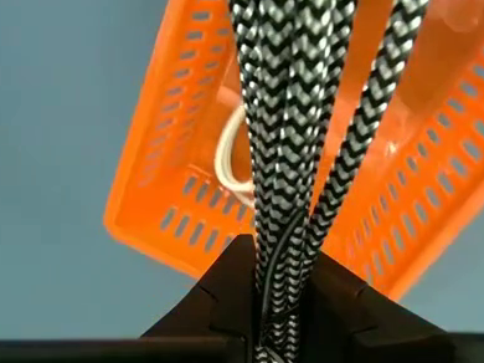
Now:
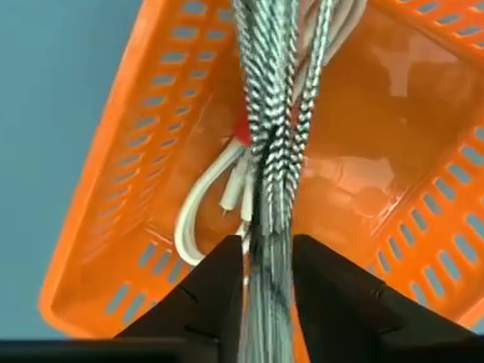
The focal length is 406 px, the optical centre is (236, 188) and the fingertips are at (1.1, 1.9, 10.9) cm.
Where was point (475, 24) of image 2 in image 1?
out of view
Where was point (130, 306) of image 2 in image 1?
[179, 225]
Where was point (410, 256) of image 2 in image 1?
[424, 167]
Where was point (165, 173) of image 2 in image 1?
[202, 111]
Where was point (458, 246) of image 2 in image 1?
[466, 150]
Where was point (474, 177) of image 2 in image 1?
[481, 89]
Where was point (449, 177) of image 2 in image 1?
[460, 93]
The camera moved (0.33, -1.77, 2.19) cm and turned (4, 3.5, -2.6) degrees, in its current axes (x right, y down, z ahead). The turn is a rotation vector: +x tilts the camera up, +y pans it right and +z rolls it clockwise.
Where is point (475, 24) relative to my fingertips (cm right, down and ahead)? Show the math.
Same point in image 1: out of view, so can't triangulate
Estimated depth ≈ 11.1 cm
Right of the camera = (x - centre x) · depth / focal length = (475 - 236) · 11.1 / 406 = 6.5 cm
Down from the camera = (y - centre y) · depth / focal length = (24 - 188) · 11.1 / 406 = -4.5 cm
From the fingertips = (right, down, depth) - fingertips = (6.5, -4.5, 11.1) - (1.1, 1.9, 10.9) = (5.4, -6.4, 0.2) cm
Between the fingers? no
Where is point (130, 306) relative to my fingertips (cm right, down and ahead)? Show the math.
Same point in image 1: (179, 225)
Lens distortion: small
Corrected for the turn = (179, 225) rotated by (-4, -3.5, 2.6) degrees = (151, 251)
Disparity in y = 251 - 306 = -55 px
Pixels from centre = 251 - 188 = 63 px
Depth = (focal length · move down - pixels from centre · move ahead) / disparity = (406 · (-1.77) - 63 · 2.19) / (-55) = (-718.62 - 137.97) / (-55) = -856.59 / (-55) = 15.6 cm
Right of the camera = (x - centre x) · depth / focal length = (130 - 236) · 15.6 / 406 = -4.1 cm
Down from the camera = (y - centre y) · depth / focal length = (306 - 188) · 15.6 / 406 = 4.5 cm
From the fingertips = (right, down, depth) - fingertips = (-4.1, 4.5, 15.6) - (1.1, 1.9, 10.9) = (-5.2, 2.6, 4.7) cm
Between the fingers? no
